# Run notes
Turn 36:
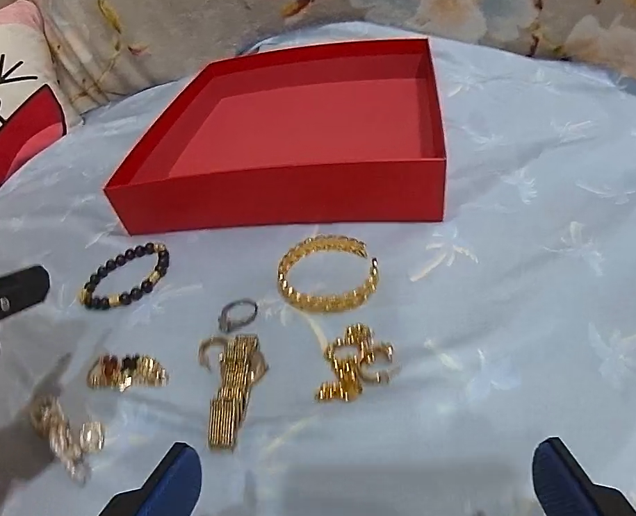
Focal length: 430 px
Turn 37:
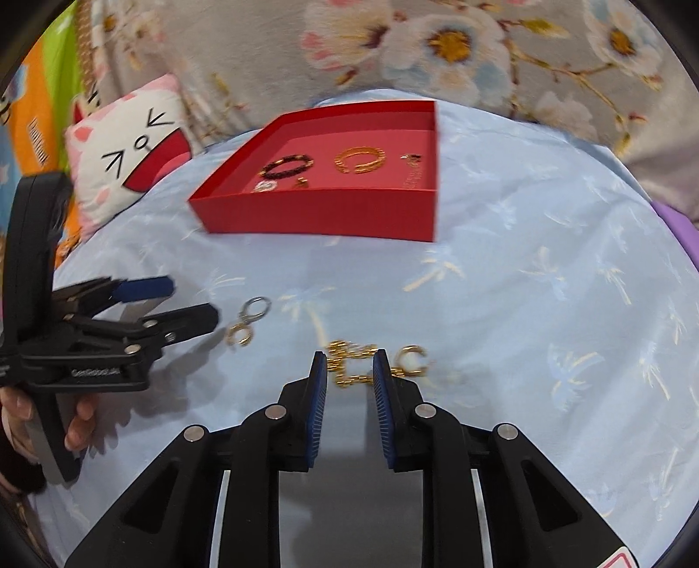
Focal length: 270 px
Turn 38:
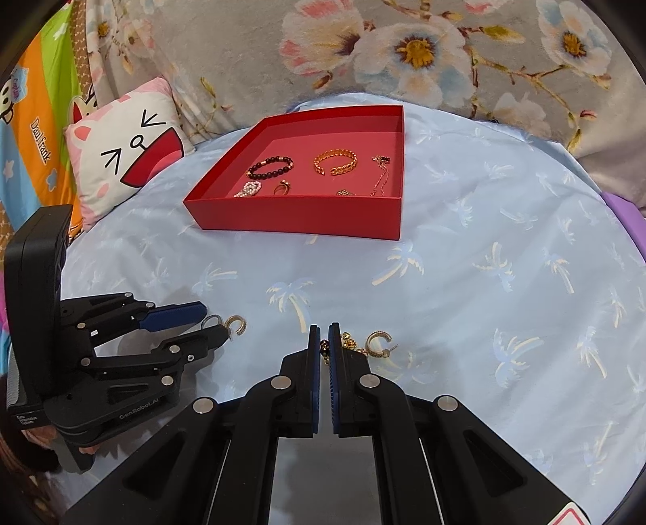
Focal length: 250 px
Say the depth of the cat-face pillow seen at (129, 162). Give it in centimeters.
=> 42.3 centimeters
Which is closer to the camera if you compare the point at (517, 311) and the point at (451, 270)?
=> the point at (517, 311)
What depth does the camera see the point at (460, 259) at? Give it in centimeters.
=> 19.2 centimeters
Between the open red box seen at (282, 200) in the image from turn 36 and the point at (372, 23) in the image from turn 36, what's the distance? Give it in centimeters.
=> 34.7 centimeters
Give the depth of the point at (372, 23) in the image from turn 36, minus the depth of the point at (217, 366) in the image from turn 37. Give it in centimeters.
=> 33.5 centimeters
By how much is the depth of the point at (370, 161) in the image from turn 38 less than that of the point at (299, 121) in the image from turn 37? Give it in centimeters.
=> 5.7 centimeters
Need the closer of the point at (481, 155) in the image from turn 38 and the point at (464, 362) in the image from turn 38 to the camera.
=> the point at (464, 362) in the image from turn 38
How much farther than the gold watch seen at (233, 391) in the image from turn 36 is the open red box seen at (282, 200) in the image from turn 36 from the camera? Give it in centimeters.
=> 8.9 centimeters
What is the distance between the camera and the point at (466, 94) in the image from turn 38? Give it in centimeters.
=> 31.2 centimeters
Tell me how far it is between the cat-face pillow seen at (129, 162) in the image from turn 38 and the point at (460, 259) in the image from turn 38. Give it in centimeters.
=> 68.1 centimeters
